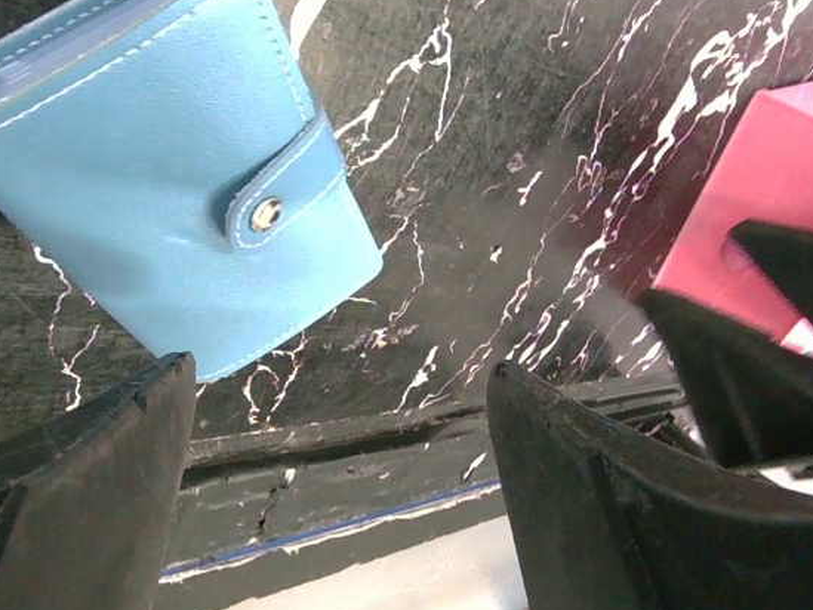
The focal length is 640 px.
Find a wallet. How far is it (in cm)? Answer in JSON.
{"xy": [131, 123], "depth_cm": 12.9}
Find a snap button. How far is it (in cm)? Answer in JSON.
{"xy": [265, 213], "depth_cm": 15.6}
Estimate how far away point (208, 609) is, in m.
0.359
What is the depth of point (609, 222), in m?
0.316
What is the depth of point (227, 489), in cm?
30.0
